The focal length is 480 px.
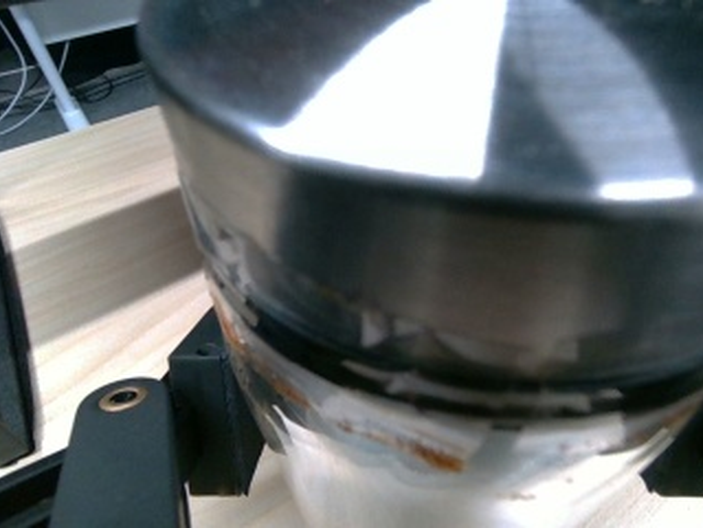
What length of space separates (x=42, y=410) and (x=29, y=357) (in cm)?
2.6

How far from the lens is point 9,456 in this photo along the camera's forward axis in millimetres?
161

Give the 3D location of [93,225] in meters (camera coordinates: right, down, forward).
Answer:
(-0.128, -0.019, 0.247)

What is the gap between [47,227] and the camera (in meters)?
0.25

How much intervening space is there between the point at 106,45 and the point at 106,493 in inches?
86.98

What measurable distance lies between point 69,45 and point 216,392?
2.06 metres

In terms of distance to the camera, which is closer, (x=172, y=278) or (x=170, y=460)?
(x=170, y=460)

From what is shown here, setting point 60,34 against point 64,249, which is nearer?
point 64,249

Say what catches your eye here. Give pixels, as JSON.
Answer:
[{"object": "jar", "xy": [495, 221]}]

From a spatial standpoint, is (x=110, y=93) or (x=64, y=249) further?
(x=110, y=93)

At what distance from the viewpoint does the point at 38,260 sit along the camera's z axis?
231 millimetres

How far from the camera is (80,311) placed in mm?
205

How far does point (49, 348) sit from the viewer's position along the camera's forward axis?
0.631ft

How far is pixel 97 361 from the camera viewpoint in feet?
0.61

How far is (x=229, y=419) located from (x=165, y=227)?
0.605ft

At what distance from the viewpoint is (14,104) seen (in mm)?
1724

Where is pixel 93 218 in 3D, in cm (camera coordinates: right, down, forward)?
(-13.0, -2.3, 25.1)

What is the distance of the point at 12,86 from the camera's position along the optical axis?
1.82m
